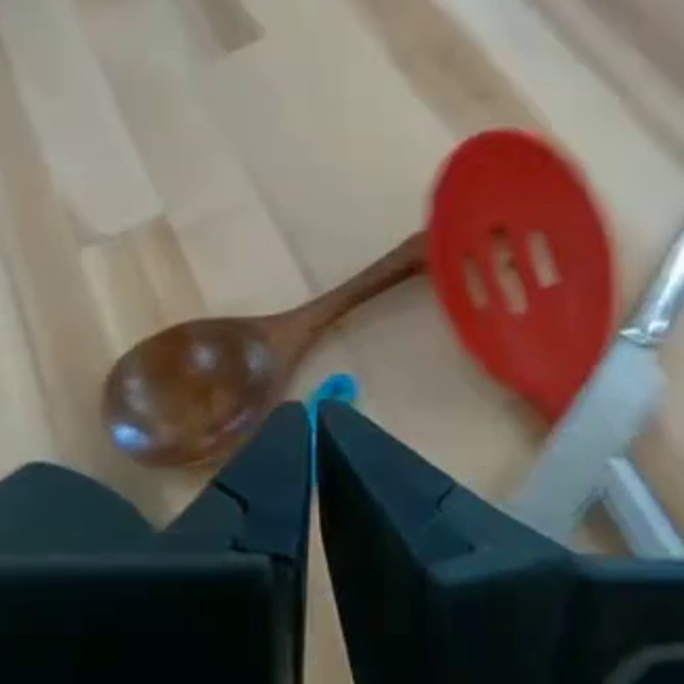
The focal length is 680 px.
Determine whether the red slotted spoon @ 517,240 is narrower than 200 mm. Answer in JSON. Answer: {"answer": true}
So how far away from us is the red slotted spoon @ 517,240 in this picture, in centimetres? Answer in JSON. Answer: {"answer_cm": 26.1}
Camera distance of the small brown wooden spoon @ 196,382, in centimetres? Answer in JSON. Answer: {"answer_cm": 25.2}
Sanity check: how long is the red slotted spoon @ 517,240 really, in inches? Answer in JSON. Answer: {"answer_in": 3.9}
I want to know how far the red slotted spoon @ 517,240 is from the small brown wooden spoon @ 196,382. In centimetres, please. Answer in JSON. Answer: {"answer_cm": 13.4}
